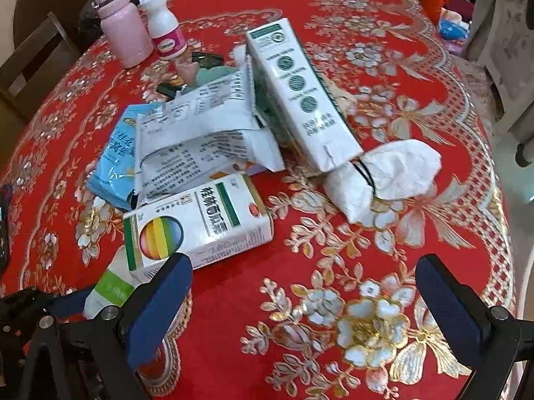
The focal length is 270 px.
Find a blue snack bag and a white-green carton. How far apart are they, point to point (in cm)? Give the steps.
Blue snack bag: at (113, 155), depth ≈ 22.0 cm
White-green carton: at (301, 95), depth ≈ 17.1 cm
Gap across the image ≈ 19.2 cm
Depth gap = 22.0 − 17.1 = 4.9 cm
Distance = √(gap across the image² + depth gap²) = √(19.2² + 4.9²) = 19.8 cm
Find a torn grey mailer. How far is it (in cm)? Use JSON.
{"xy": [207, 134], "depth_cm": 16.7}
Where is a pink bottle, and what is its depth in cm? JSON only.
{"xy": [124, 22], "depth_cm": 29.3}
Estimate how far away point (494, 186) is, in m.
0.201
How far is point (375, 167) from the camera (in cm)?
18.8
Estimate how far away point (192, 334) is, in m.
0.158
